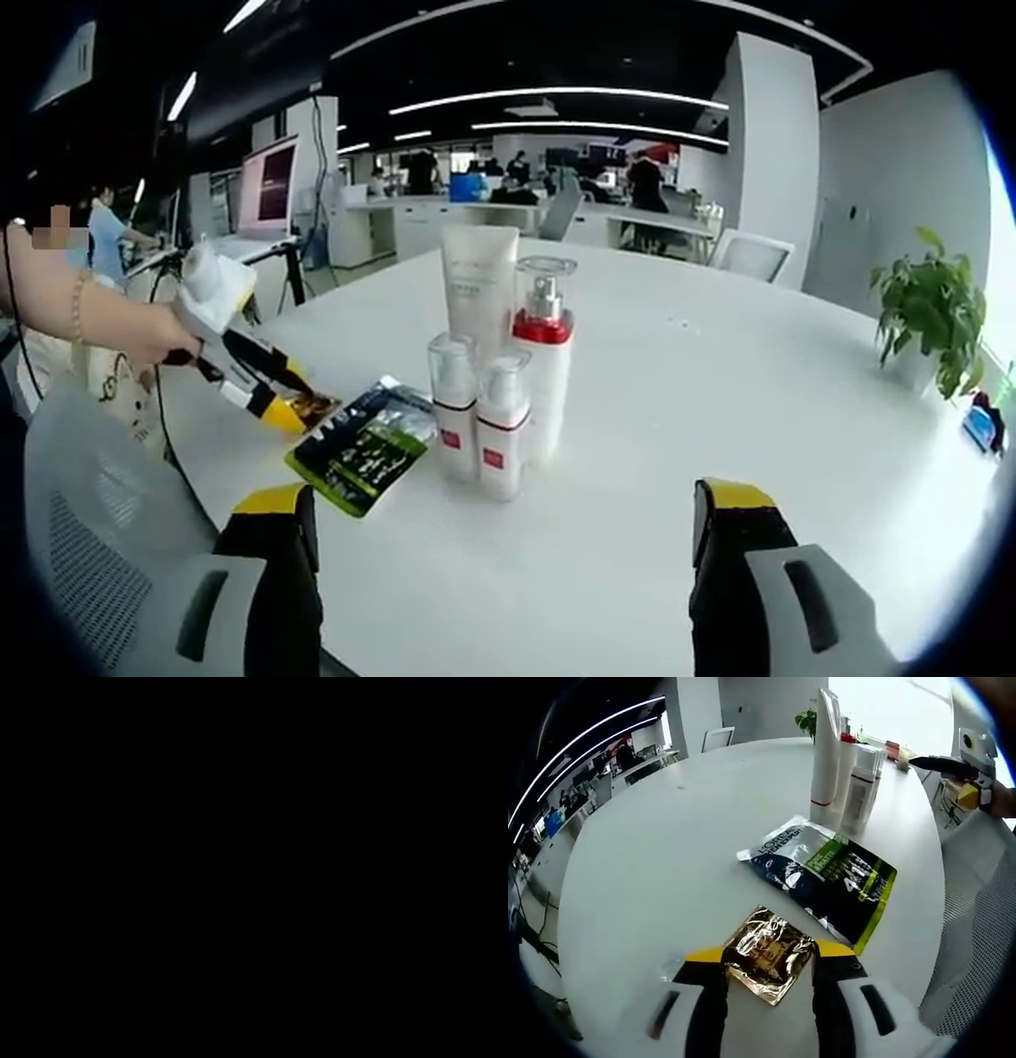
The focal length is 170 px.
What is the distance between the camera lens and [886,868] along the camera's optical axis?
0.533 feet

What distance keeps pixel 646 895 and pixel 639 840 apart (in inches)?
5.41

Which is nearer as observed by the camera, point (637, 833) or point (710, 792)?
point (637, 833)

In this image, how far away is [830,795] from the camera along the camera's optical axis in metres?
0.192

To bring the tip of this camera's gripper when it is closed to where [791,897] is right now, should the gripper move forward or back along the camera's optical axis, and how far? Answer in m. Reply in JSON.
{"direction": "forward", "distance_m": 0.025}

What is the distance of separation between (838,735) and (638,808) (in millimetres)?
468

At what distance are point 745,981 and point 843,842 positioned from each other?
0.185 meters

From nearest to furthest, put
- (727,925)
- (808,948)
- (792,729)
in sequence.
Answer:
(808,948), (727,925), (792,729)

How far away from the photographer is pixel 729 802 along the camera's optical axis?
0.936 ft

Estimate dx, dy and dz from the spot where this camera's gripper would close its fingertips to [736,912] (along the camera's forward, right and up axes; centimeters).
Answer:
(2.1, -2.3, 0.9)

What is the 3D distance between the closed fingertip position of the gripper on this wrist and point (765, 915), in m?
0.017

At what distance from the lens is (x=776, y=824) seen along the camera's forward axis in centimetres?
22.8

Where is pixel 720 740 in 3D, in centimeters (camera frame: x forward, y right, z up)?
(97.7, -34.6, 96.9)

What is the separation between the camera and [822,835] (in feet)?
0.663

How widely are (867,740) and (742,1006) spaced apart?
2.609 metres

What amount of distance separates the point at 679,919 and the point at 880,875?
0.709ft

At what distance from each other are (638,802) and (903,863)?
0.642 meters

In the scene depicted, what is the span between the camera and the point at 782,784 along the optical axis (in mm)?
329

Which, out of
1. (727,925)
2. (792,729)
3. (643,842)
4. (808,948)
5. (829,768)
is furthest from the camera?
(792,729)

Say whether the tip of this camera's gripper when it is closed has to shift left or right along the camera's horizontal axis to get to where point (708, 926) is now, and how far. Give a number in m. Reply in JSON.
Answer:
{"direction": "left", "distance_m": 0.048}

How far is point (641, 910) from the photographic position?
0.146 m

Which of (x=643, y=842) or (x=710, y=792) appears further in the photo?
(x=710, y=792)

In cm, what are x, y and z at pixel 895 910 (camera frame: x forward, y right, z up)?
(13.1, 13.4, -4.5)

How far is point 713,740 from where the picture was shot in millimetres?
891

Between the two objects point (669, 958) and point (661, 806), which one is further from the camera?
point (661, 806)

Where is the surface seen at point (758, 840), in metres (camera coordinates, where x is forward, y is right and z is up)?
(0.207, -0.008, 0.032)

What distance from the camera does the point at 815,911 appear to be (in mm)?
139
